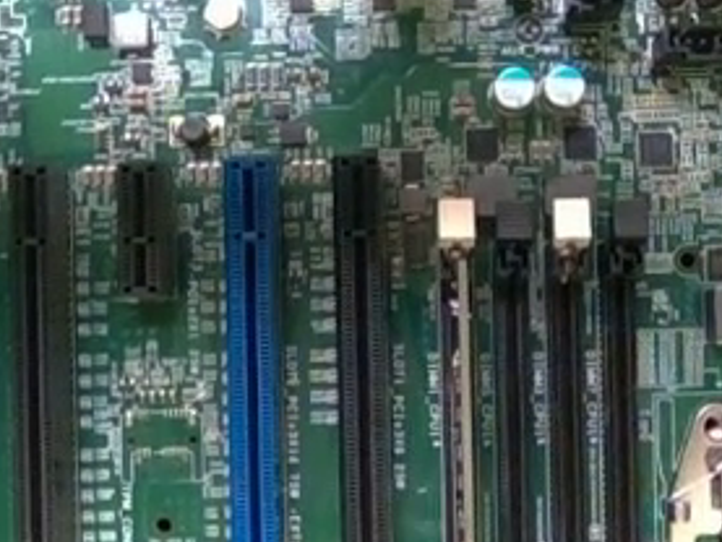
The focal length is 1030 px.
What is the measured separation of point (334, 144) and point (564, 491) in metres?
0.080

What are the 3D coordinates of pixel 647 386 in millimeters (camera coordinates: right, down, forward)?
(55, 22, 195)

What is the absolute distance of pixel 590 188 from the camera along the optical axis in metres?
0.193

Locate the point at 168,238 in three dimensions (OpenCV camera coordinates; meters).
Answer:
(-0.037, -0.006, 0.199)

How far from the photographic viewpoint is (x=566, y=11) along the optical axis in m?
0.194

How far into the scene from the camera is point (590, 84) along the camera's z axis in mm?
199

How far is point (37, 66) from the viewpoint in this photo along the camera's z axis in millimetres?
206

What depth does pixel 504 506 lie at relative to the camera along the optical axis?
0.194 meters

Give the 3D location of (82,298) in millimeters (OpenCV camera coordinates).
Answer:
(-54, 5, 203)

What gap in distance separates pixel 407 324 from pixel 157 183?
54mm

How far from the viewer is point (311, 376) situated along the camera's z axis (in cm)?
20.0

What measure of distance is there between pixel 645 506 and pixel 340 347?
0.066m

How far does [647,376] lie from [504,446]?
3.1 centimetres

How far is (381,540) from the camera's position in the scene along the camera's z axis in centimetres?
19.2

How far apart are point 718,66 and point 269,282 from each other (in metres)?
0.096

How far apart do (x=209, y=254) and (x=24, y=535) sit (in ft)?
0.207

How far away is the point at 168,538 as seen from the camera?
0.200 m

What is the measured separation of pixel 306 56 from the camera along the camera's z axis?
203 mm
